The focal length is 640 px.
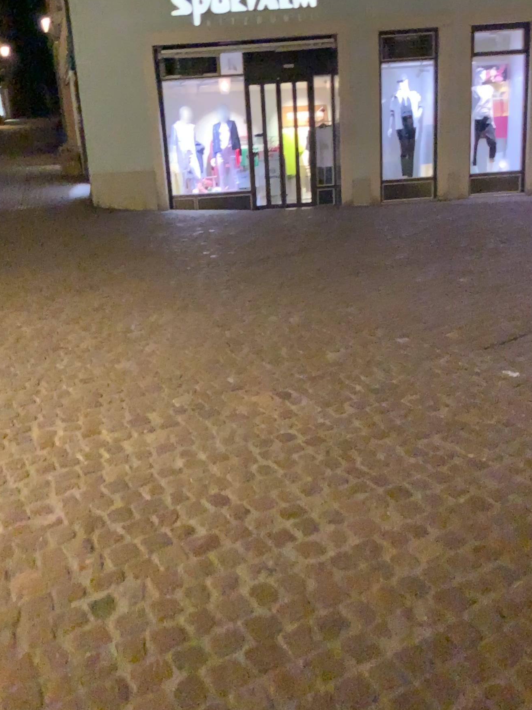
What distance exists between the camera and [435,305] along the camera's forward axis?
15.8 feet

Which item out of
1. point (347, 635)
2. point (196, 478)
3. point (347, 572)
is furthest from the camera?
point (196, 478)

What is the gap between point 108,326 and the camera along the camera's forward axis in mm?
4398

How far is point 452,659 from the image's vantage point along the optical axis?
66.7 inches

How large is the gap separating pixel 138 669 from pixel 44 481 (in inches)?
43.2

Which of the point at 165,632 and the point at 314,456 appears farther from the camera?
the point at 314,456

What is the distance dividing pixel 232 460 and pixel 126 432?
560mm

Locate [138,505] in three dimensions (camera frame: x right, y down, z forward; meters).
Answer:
(-0.48, 0.57, 2.40)

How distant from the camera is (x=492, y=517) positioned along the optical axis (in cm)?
229

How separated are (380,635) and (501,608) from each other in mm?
383

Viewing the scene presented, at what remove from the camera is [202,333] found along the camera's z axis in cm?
428

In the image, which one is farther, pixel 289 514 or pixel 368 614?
pixel 289 514

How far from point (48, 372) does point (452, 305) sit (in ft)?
9.62

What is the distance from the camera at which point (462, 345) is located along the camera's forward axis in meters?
4.03

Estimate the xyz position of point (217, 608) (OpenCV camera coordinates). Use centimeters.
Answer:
(-14, 74, 188)

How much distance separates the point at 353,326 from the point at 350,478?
196 centimetres

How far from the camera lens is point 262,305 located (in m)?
4.87

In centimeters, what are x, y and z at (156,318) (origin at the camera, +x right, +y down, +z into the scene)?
(-78, -27, 458)

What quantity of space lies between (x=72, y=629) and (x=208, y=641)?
0.39 m

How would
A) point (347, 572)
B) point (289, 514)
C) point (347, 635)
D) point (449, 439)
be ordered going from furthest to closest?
1. point (449, 439)
2. point (289, 514)
3. point (347, 572)
4. point (347, 635)

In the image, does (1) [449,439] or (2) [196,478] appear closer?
(2) [196,478]

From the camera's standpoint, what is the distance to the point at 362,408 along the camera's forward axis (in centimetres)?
319

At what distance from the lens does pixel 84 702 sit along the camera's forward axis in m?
1.58
